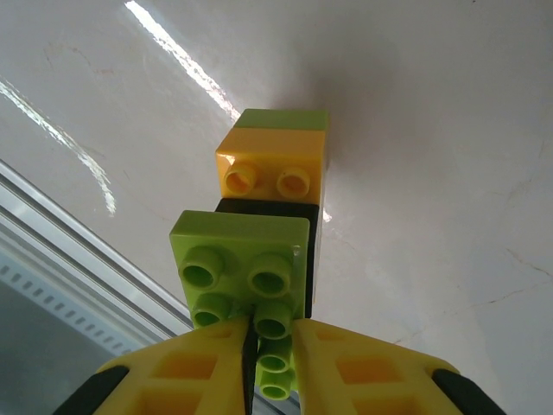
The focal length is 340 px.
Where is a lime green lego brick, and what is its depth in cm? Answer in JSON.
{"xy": [252, 118], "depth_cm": 11.9}
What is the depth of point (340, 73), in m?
0.153
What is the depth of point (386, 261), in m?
0.211
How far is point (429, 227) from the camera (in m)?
0.192
